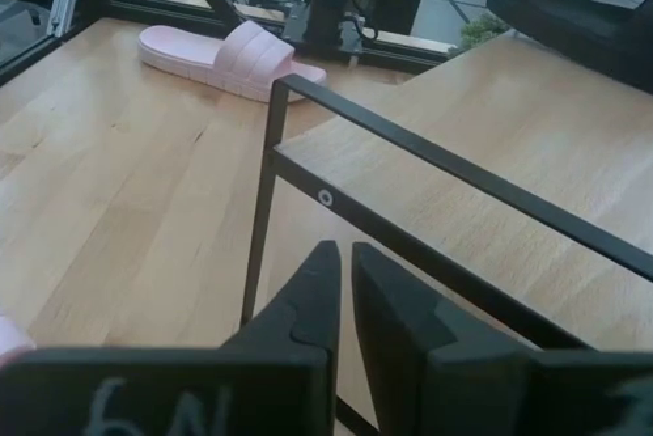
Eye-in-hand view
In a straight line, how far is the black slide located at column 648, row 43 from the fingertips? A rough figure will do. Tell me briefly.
Estimated at 38 centimeters.

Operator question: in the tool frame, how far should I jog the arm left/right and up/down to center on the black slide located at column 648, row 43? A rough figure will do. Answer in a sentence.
It's 27 centimeters right and 5 centimeters up in the gripper's frame.

